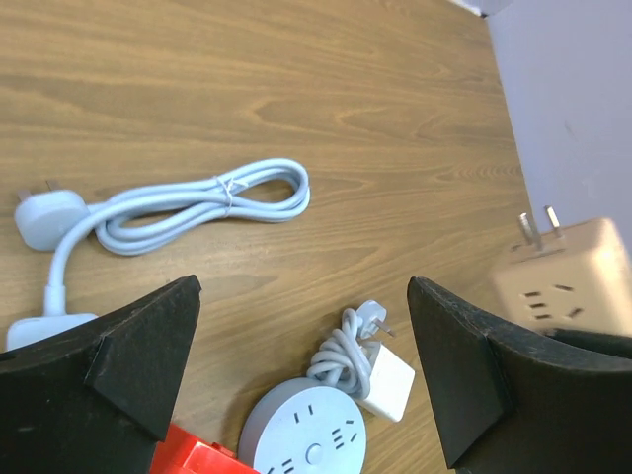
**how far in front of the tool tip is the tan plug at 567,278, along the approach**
16 millimetres

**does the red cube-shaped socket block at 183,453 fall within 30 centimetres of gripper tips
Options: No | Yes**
Yes

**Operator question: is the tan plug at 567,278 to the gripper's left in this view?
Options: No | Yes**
No

